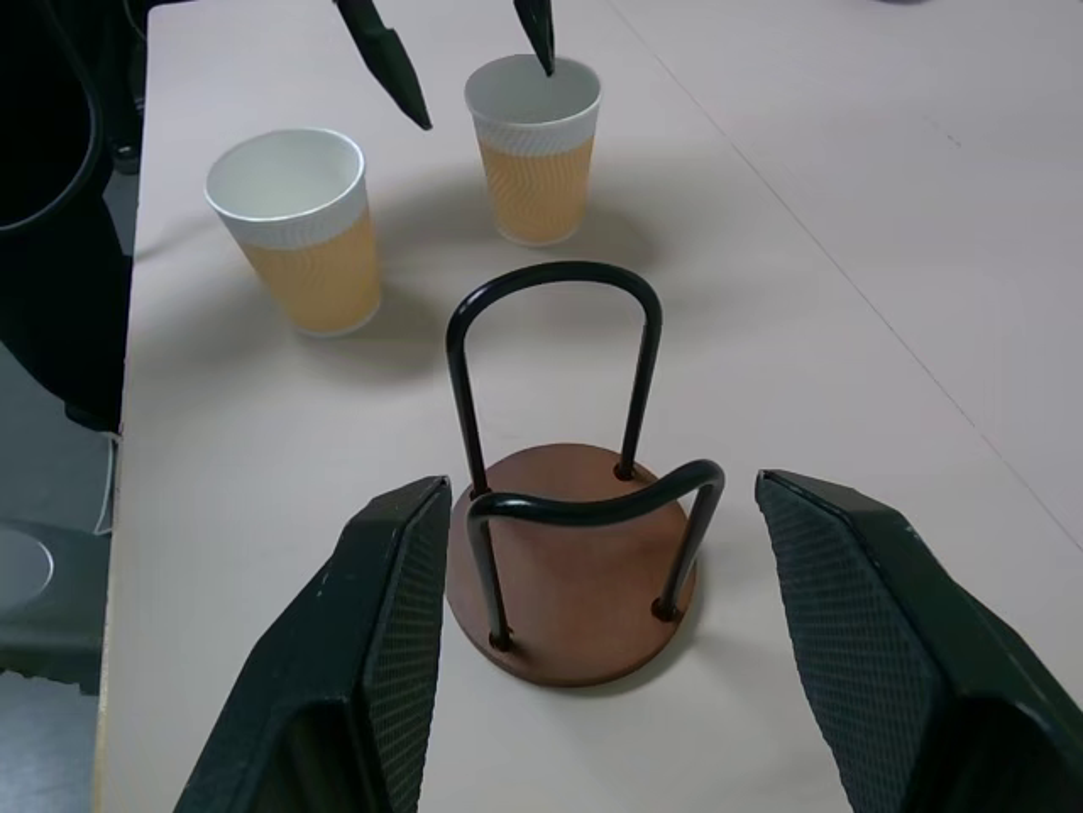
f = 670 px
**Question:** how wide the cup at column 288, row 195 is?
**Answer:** 6.6 cm

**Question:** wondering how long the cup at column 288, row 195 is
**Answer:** 10.1 cm

